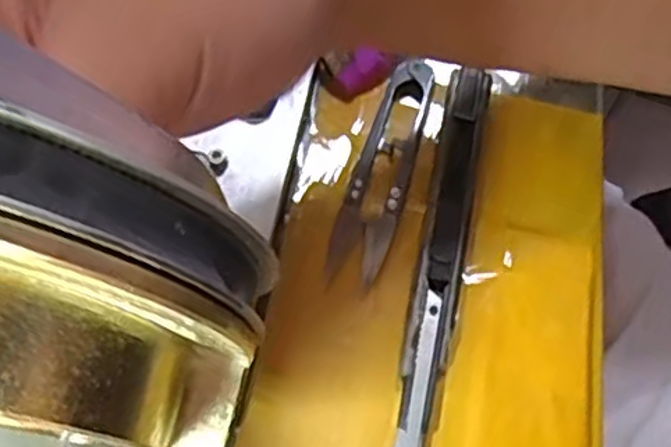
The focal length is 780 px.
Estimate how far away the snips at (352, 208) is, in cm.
31.8
